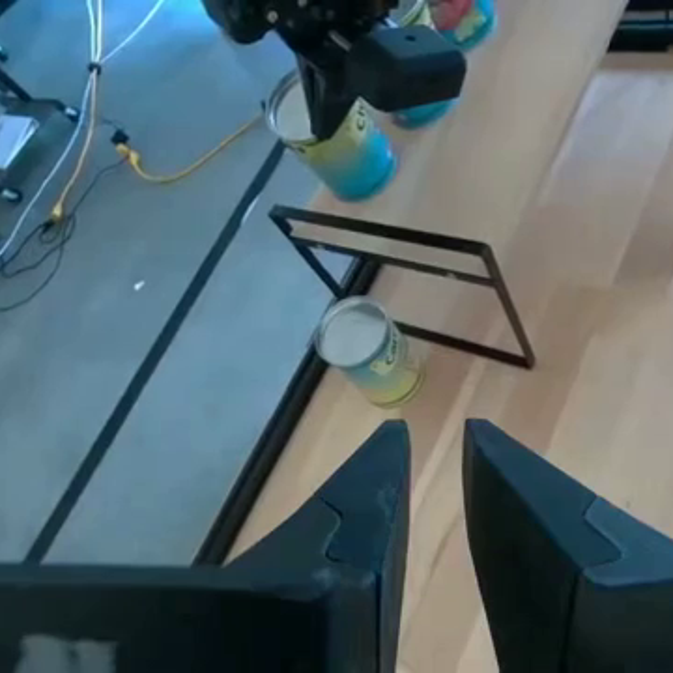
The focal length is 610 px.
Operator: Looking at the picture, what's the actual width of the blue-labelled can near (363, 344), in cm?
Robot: 5.8 cm.
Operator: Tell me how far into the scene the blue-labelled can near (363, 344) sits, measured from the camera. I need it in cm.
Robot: 51.5 cm.
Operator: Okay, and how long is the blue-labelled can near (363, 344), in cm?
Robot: 11.3 cm.
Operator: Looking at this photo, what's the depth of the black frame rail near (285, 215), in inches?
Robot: 20.0 in.
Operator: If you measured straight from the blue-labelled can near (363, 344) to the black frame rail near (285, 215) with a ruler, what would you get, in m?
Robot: 0.127 m.
